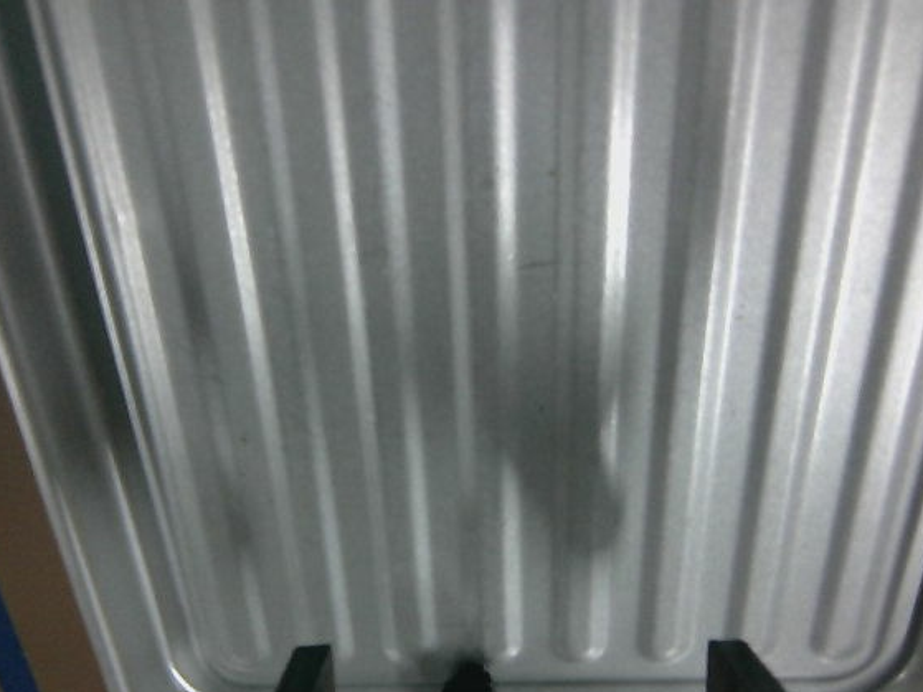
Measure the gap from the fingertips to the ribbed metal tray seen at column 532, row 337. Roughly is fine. 7cm
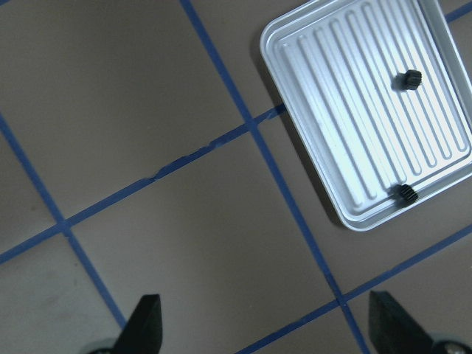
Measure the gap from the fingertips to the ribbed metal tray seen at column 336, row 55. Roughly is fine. 32cm
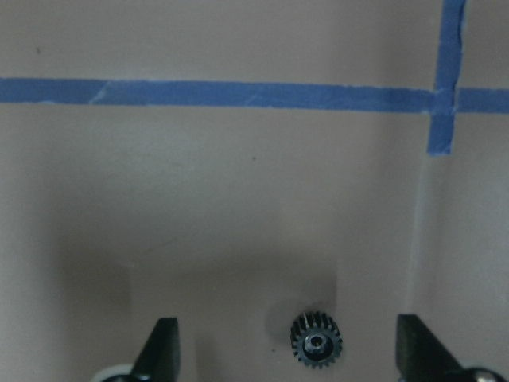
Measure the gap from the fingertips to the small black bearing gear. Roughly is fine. 2cm
